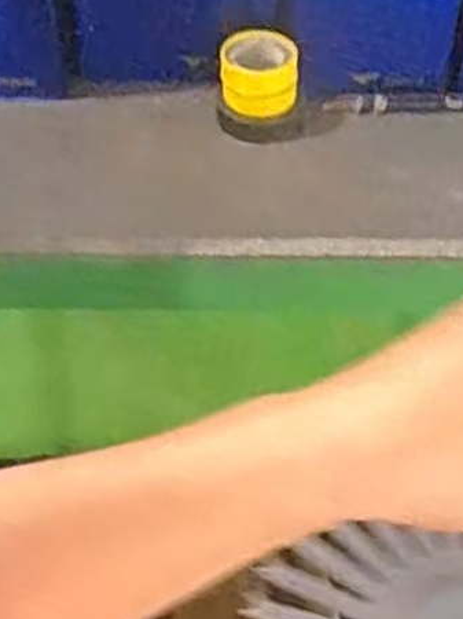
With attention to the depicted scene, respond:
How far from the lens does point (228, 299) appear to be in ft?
2.258

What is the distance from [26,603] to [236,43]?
562mm

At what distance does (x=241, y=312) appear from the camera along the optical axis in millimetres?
693

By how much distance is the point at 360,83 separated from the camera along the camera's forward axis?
752 mm

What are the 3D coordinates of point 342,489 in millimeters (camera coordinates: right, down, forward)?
(29, 47, 247)

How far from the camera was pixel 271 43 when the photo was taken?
28.41 inches

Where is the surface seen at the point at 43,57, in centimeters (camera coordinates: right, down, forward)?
(-14.4, -19.4, 75.7)

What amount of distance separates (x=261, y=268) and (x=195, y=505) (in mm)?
444

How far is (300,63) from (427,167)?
0.129 metres

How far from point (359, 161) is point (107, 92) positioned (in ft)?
0.731

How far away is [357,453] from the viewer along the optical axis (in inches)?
9.72

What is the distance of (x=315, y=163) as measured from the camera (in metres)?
0.695

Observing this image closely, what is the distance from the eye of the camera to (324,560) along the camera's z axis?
432 mm

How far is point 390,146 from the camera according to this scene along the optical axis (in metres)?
0.693

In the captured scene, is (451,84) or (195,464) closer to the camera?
(195,464)

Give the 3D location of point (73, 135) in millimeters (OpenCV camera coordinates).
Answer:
(-114, -126, 710)

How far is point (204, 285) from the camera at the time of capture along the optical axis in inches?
26.85

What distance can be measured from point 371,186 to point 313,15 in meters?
0.137

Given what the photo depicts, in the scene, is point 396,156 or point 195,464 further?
point 396,156

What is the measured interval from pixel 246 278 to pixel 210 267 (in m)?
0.027
